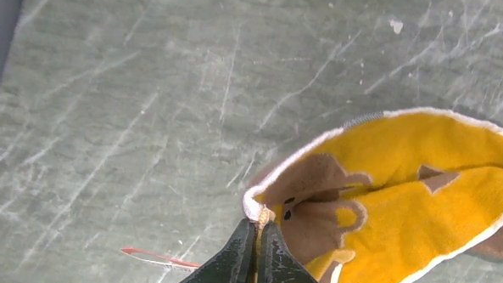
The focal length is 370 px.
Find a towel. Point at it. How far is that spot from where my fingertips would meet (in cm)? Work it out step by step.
Where the fingertips would meet: at (262, 225), depth ≈ 14.9 cm
Towel: at (419, 184), depth ≈ 31.5 cm
Ahead = object depth - fingertip depth = 31.5 - 14.9 = 16.6 cm
Right of the fingertips ≈ 12.9 cm
Down from the fingertips ≈ -1.5 cm
Straight-line distance = √(ahead² + right² + down²) = √(16.6² + 12.9² + (-1.5)²) = 21.1 cm
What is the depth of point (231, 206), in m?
0.33
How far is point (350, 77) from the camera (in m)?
0.33
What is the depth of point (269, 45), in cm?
32.7
